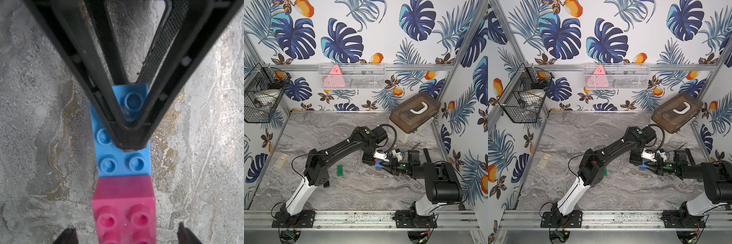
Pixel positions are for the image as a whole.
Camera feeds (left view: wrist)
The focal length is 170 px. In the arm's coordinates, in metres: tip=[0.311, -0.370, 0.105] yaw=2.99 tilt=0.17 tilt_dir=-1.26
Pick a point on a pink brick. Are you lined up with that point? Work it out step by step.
Pink brick: pixel (124, 224)
Going straight down, the gripper lands at: (128, 238)
Offset right in the image ≈ -0.002 m
Offset up in the image ≈ 0.017 m
Image right, in the arm's axes = (cos(yaw), sin(yaw)) = (cos(2.99), sin(2.99)) = (-0.989, 0.151)
Image up, in the arm's axes = (-sin(yaw), cos(yaw)) = (-0.151, -0.989)
Move = offset right * image right + offset up * image up = -0.002 * (-0.989, 0.151) + 0.017 * (-0.151, -0.989) = (-0.001, -0.017) m
Target = tip + move = (0.311, -0.370) + (-0.001, -0.017) = (0.310, -0.387) m
Distance to move = sqrt((-0.001)^2 + (-0.017)^2) = 0.017 m
Lined up (within 0.02 m)? 0.017 < 0.02, so yes
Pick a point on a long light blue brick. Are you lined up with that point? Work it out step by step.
Long light blue brick: pixel (122, 159)
Going straight down, the gripper lands at: (128, 238)
Offset right in the image ≈ -0.004 m
Offset up in the image ≈ 0.041 m
Image right, in the arm's axes = (cos(yaw), sin(yaw)) = (cos(2.99), sin(2.99)) = (-0.989, 0.151)
Image up, in the arm's axes = (-sin(yaw), cos(yaw)) = (-0.151, -0.989)
Move = offset right * image right + offset up * image up = -0.004 * (-0.989, 0.151) + 0.041 * (-0.151, -0.989) = (-0.002, -0.041) m
Target = tip + move = (0.311, -0.370) + (-0.002, -0.041) = (0.309, -0.411) m
Distance to move = sqrt((-0.002)^2 + (-0.041)^2) = 0.041 m
Lined up (within 0.02 m)? 0.041 >= 0.02, so no
